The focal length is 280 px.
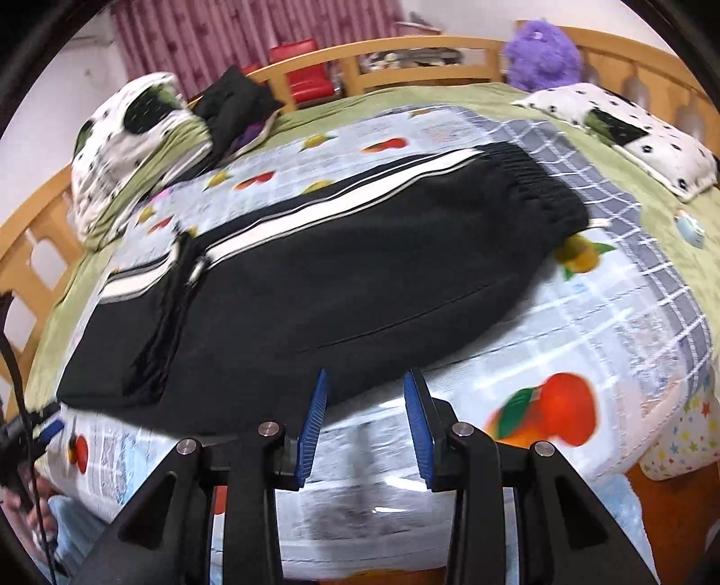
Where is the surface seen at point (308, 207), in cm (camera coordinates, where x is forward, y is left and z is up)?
(30.2, 6.6, 11.5)

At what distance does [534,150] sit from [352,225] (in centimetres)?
34.4

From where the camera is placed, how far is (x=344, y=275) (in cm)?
22.7

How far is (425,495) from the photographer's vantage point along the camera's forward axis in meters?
0.127

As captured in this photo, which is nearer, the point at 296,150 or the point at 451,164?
the point at 451,164

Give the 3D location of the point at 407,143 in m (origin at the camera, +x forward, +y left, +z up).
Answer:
(0.429, -0.075, 0.290)

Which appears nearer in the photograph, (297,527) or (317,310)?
(297,527)

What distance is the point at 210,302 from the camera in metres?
0.251

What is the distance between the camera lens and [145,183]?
0.550 m

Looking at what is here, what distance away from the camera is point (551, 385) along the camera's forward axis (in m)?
0.144

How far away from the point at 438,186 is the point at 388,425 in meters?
0.222

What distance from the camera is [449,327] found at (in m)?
0.172

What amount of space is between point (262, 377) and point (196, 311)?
13.3cm

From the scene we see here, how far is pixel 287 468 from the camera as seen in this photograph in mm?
66

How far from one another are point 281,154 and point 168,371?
0.516 meters

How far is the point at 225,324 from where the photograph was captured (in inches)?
8.76

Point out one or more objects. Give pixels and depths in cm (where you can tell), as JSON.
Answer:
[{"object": "purple plush toy", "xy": [542, 54]}, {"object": "black pants", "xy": [360, 279], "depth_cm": 22.0}, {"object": "elastic waistband", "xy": [540, 189]}, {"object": "spotted pillow", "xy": [630, 135]}, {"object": "wooden bed rail", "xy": [405, 50]}, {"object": "fruit-print sheet", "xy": [608, 324]}]
